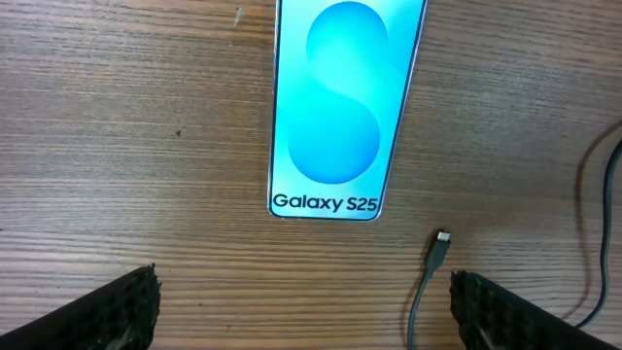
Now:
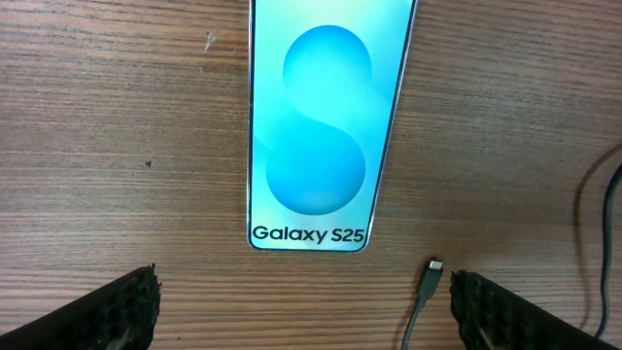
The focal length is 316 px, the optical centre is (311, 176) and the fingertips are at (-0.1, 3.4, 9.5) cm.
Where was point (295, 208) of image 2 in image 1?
[314, 177]
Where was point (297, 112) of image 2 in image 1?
[319, 84]
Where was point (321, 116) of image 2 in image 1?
[341, 89]
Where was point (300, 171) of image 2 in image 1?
[320, 141]
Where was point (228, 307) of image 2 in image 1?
[248, 275]
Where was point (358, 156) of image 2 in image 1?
[373, 127]
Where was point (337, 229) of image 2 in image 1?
[352, 198]
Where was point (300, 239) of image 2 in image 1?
[317, 207]
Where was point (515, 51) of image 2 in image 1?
[522, 28]
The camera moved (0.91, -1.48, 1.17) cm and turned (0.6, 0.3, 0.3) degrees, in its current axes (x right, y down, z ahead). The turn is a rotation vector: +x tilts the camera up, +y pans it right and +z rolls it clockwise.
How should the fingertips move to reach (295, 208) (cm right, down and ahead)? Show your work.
In image 1: (314, 177)
Lens distortion: small
Without the rotation = (314, 177) rotated by (-0.6, -0.3, -0.3) degrees = (312, 180)
Shift in y = 180 - 208 = -28 px
Pixels from centre = 180 - 176 = 4 px
Depth = (focal length × move down - pixels from centre × move ahead) / shift = (316 × (-1.48) - 4 × 1.17) / (-28) = (-467.68 - 4.68) / (-28) = -472.36 / (-28) = 16.9 cm
Right of the camera = (x - centre x) × depth / focal length = (295 - 311) × 16.9 / 316 = -0.9 cm
Down from the camera = (y - centre y) × depth / focal length = (208 - 176) × 16.9 / 316 = 1.7 cm
Offset = (right, down, depth) - fingertips = (-0.9, 1.7, 16.9) - (-0.1, 3.4, 9.5) = (-0.8, -1.7, 7.4) cm
Would the fingertips close on that exact spot? no
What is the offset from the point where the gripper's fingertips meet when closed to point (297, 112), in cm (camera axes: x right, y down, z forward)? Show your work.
In image 1: (319, 84)
Lens distortion: small
Without the rotation = (319, 84) rotated by (-0.6, -0.3, -0.3) degrees = (317, 88)
Shift in y = 88 - 112 = -24 px
Pixels from centre = 88 - 176 = -88 px
Depth = (focal length × move down - pixels from centre × move ahead) / shift = (316 × (-1.48) - (-88) × 1.17) / (-24) = (-467.68 - (-102.96)) / (-24) = -364.72 / (-24) = 15.2 cm
Right of the camera = (x - centre x) × depth / focal length = (297 - 311) × 15.2 / 316 = -0.7 cm
Down from the camera = (y - centre y) × depth / focal length = (112 - 176) × 15.2 / 316 = -3.1 cm
Offset = (right, down, depth) - fingertips = (-0.7, -3.1, 15.2) - (-0.1, 3.4, 9.5) = (-0.6, -6.5, 5.7) cm
Would the fingertips close on that exact spot? no
